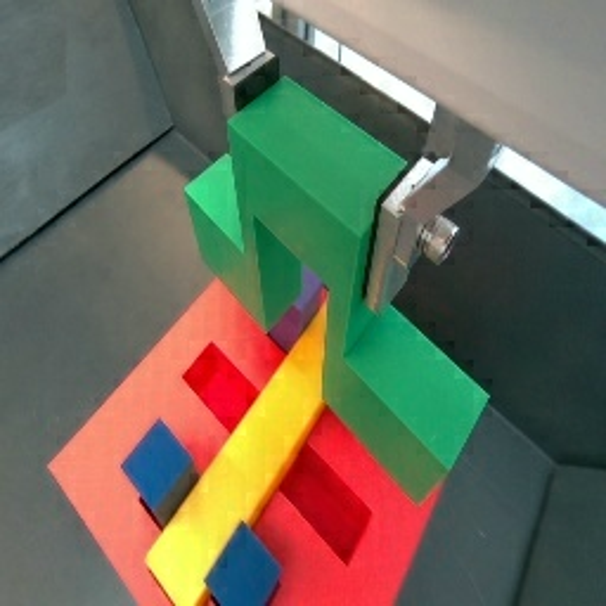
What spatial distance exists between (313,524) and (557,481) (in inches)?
8.81

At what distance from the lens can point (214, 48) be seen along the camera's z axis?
133mm

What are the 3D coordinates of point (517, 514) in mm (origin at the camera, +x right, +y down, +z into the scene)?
(196, 141, 324)

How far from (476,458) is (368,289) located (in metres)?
0.280

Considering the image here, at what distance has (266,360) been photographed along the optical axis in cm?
31.0

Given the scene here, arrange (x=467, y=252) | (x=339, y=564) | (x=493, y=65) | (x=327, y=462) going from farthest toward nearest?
(x=467, y=252) > (x=327, y=462) > (x=339, y=564) > (x=493, y=65)

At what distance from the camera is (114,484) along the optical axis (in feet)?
0.853

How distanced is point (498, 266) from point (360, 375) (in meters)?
0.204

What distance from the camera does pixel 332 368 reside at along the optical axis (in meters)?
0.168

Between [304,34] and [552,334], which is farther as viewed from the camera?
[304,34]

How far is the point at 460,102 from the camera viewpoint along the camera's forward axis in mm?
69

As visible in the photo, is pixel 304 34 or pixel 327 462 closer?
pixel 327 462

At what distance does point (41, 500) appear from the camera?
0.301 m

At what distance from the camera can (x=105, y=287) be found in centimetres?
39.2

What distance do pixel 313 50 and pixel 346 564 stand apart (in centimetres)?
31.6

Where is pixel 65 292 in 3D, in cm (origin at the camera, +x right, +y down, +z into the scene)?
(-24.4, -0.8, 38.6)

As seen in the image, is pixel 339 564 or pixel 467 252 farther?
pixel 467 252

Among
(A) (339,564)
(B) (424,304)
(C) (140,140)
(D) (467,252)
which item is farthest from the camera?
(C) (140,140)

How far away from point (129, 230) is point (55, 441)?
0.188 metres

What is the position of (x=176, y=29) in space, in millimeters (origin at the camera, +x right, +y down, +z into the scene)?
(-135, -230, 411)

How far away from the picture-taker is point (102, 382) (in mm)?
347

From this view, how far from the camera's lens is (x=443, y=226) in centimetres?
10.8

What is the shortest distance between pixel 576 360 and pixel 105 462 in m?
0.365
